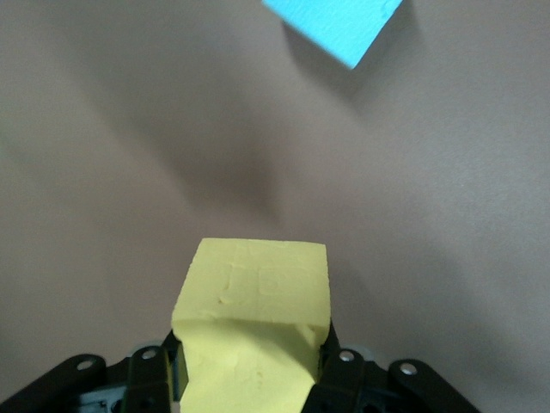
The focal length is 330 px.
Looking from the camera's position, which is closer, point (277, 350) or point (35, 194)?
point (277, 350)

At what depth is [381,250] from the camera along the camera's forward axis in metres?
0.270

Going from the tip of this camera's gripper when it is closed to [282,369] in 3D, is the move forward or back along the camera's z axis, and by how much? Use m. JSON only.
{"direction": "back", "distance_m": 0.034}

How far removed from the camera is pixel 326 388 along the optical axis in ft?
0.301

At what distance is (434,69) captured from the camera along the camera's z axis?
21.7 cm

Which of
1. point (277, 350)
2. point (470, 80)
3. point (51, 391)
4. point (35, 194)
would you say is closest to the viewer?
point (51, 391)

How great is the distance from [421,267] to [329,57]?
17.6 centimetres

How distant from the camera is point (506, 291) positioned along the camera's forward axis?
0.864ft

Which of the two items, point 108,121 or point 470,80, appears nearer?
point 470,80

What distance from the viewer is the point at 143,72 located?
0.252 m

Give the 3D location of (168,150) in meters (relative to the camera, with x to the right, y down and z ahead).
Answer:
(-0.090, -0.049, 0.271)

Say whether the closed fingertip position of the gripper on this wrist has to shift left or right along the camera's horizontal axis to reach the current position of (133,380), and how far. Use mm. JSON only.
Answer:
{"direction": "left", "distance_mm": 32}

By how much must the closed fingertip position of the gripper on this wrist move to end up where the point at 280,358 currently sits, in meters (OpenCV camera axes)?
(0.011, -0.005, -0.037)

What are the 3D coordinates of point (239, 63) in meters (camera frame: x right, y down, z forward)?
(-0.027, -0.105, 0.237)

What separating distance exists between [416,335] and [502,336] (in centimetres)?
6.8

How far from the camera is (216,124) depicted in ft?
0.842

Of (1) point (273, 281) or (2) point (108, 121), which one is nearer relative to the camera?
(1) point (273, 281)

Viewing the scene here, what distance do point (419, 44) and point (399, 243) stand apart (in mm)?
144

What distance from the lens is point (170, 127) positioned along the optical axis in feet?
0.867

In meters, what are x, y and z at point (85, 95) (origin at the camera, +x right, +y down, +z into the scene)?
(-0.155, -0.093, 0.267)

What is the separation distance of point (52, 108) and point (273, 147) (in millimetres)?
190

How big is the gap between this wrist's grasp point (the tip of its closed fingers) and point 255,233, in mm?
129

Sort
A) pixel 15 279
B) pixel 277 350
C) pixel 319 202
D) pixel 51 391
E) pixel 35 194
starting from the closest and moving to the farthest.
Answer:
pixel 51 391
pixel 277 350
pixel 319 202
pixel 35 194
pixel 15 279

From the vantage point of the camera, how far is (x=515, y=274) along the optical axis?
0.257m

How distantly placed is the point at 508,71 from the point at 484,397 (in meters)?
0.282

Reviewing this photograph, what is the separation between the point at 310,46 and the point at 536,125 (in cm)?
15.9

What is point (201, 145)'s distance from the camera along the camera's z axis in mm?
265
